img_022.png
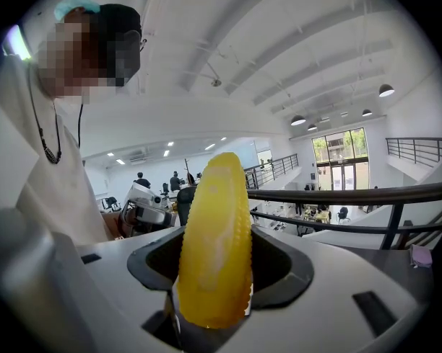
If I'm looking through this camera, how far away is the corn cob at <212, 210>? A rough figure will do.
Maybe 8 centimetres.
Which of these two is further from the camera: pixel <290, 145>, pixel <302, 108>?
Pixel <290, 145>, I'd say.
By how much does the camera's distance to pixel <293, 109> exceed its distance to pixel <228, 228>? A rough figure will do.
358 centimetres more distance.
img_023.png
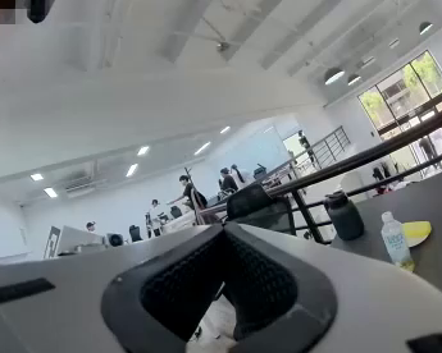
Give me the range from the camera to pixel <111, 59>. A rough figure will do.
It's roughly 199 centimetres from the lens.
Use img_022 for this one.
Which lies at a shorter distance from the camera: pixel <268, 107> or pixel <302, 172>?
That would be pixel <268, 107>.
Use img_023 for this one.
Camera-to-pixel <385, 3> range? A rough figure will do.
Somewhere near 242 centimetres.
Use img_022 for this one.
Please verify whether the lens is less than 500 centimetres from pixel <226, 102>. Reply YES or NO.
YES
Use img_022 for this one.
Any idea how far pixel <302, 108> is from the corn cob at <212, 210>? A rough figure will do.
Somewhere around 567 centimetres.
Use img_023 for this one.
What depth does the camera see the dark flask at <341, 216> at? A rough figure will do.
Close to 76 centimetres.
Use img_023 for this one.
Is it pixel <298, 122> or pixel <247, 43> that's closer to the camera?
Pixel <247, 43> is nearer.
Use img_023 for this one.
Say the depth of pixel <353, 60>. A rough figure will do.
Roughly 441 centimetres from the viewpoint.
